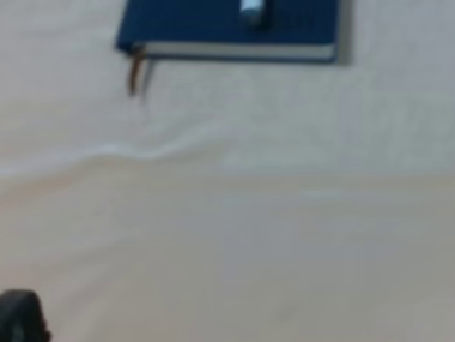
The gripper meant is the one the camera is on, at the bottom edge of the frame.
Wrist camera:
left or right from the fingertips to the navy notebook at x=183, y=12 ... left
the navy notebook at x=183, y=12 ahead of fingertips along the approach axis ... 42 cm
